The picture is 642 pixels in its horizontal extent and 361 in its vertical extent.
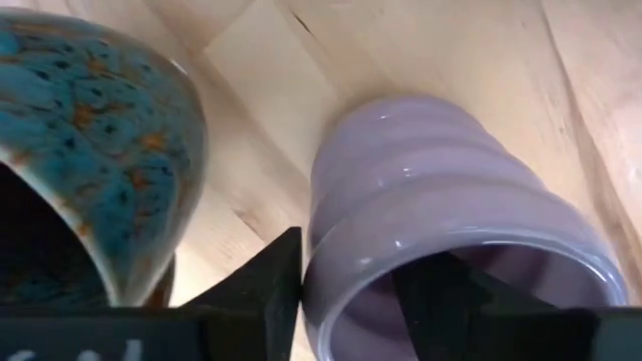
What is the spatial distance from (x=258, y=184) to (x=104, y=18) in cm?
10.8

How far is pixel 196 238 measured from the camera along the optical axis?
0.676 feet

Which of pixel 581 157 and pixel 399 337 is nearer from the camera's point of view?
pixel 399 337

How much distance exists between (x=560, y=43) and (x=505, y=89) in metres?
0.03

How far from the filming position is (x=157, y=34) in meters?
0.15

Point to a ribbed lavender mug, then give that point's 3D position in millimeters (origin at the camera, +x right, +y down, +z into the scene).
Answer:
(431, 191), at (30, 2, 84)

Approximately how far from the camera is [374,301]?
0.12 metres

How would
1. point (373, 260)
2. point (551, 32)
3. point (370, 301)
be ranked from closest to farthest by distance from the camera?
point (373, 260)
point (370, 301)
point (551, 32)

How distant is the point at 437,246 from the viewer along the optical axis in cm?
7.6

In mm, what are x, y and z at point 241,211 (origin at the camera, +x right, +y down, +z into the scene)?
(-47, 17, 195)

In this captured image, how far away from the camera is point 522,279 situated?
0.11 meters

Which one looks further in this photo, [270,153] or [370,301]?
[270,153]

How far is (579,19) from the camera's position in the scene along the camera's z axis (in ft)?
0.47

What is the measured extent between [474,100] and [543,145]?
0.05 meters

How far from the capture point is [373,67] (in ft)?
0.51

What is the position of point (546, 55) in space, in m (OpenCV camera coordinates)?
(0.107, -0.060, 0.150)

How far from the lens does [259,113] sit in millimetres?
168

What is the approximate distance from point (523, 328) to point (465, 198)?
0.131ft
